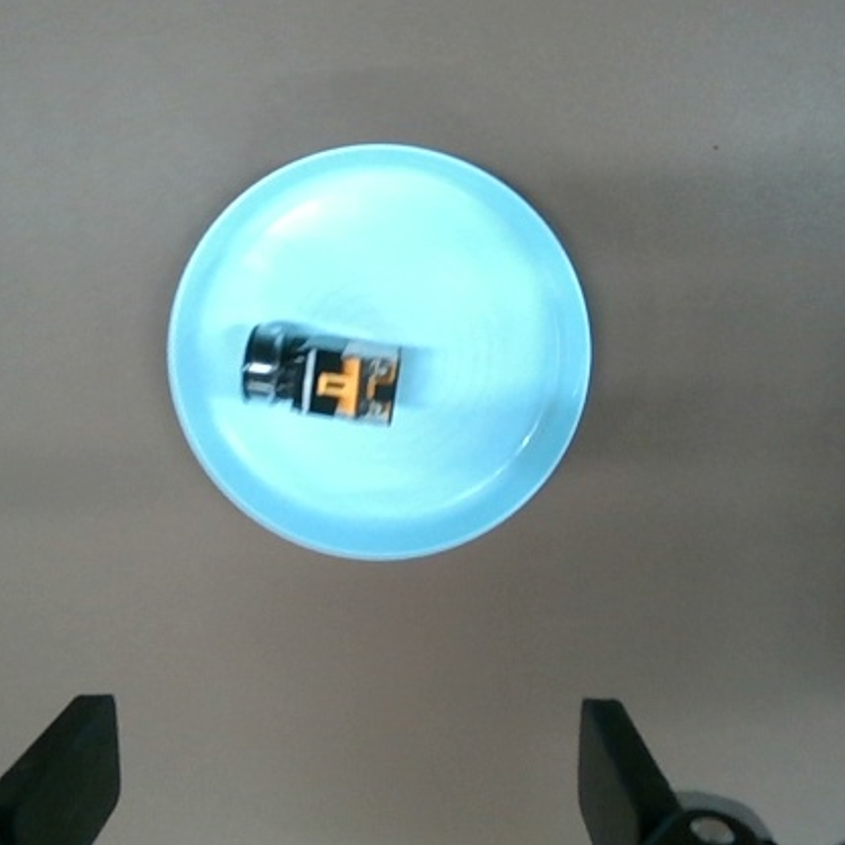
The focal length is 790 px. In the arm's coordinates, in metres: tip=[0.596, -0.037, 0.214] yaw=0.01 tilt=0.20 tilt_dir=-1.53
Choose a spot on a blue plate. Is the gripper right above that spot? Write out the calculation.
Blue plate: pixel (394, 244)
Spot straight below the gripper: (371, 447)
Error right in the picture ≈ 0.013 m
Error up in the picture ≈ 0.093 m
Picture right, in the arm's axes = (cos(yaw), sin(yaw)) = (cos(0.01), sin(0.01)) = (1.000, 0.010)
Picture up, in the arm's axes = (-sin(yaw), cos(yaw)) = (-0.010, 1.000)
Move = error right * picture right + error up * picture up = 0.013 * (1.000, 0.010) + 0.093 * (-0.010, 1.000) = (0.012, 0.093) m
Target = tip + move = (0.596, -0.037) + (0.012, 0.093) = (0.608, 0.056) m
Distance to move = sqrt(0.012^2 + 0.093^2) = 0.094 m
Lined up (within 0.02 m)? 0.094 >= 0.02, so no
